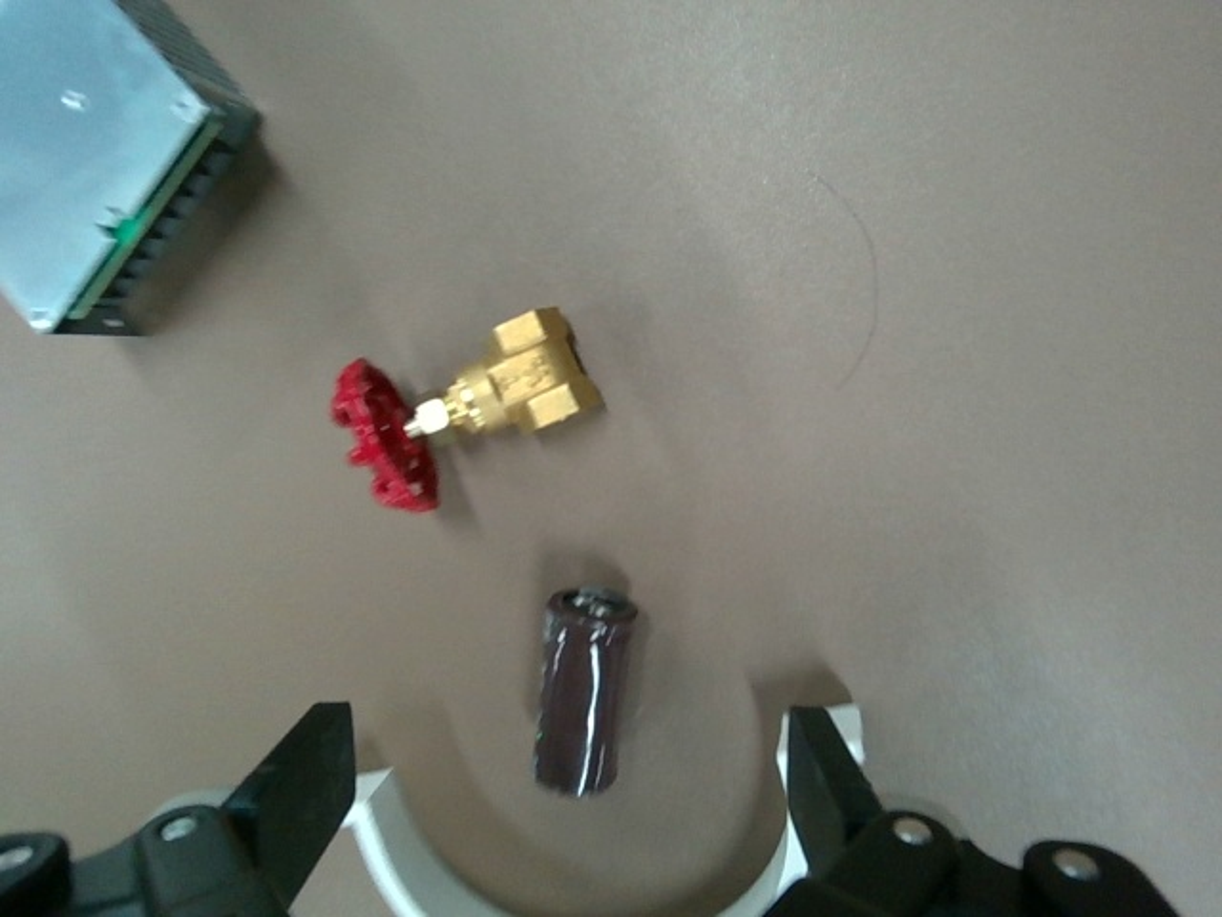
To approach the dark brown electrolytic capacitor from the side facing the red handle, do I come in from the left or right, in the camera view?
left

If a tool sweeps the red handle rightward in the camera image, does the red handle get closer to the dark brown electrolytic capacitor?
yes

